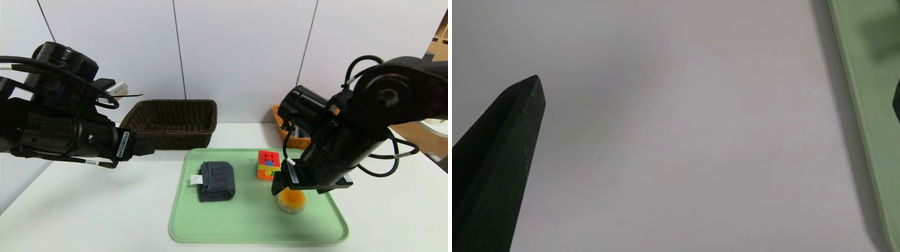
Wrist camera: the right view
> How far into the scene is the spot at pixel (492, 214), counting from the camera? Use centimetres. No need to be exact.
9
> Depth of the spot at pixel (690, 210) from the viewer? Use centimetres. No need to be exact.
28
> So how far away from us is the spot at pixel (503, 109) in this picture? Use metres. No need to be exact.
0.10
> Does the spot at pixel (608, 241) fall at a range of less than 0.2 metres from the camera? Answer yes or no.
No
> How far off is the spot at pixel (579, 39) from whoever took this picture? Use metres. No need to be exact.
0.28
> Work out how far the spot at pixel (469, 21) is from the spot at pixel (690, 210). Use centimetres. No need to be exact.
17
